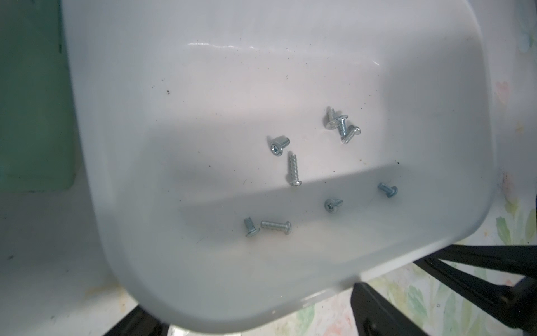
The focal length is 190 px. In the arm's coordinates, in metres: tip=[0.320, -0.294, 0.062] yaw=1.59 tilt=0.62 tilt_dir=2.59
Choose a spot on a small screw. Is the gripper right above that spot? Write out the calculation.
Small screw: pixel (271, 225)
Going straight down, the gripper lands at: (243, 257)
Offset right in the image ≈ 0.021 m
Offset up in the image ≈ 0.019 m
Image right, in the arm's axes = (cos(yaw), sin(yaw)) = (cos(1.59), sin(1.59)) = (-0.019, 1.000)
Image up, in the arm's axes = (-sin(yaw), cos(yaw)) = (-1.000, -0.019)
Move = offset right × image right + offset up × image up = 0.021 × (-0.019, 1.000) + 0.019 × (-1.000, -0.019) = (-0.019, 0.021) m
Goal = tip + move = (0.320, -0.294) + (-0.019, 0.021) = (0.301, -0.273) m
Length of the move = √((-0.019)² + 0.021²) = 0.028 m
Lined up (within 0.02 m)? 0.028 ≥ 0.02, so no
